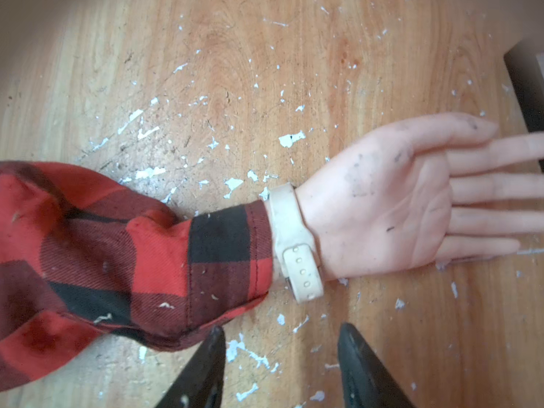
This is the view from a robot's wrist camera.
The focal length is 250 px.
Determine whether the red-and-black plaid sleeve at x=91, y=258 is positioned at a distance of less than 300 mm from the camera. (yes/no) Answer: Yes
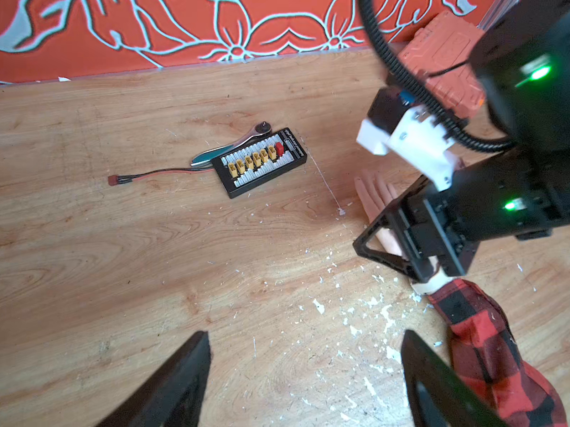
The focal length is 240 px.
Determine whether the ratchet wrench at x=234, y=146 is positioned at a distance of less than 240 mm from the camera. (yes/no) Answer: No
